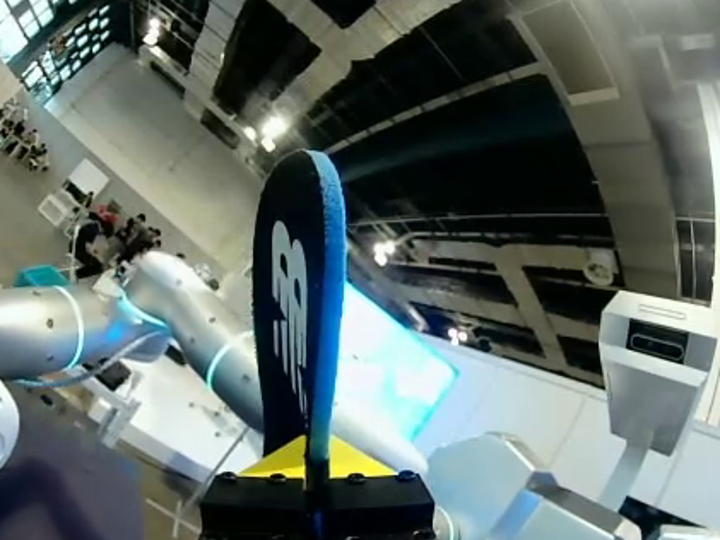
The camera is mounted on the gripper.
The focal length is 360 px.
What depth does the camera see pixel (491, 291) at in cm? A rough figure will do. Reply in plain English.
Roughly 691 centimetres.
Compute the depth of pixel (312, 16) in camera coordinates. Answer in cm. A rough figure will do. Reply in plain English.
Roughly 439 centimetres.
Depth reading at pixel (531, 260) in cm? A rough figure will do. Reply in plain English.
Roughly 578 centimetres from the viewpoint.
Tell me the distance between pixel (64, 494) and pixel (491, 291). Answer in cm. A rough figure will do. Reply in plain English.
That's roughly 723 centimetres.
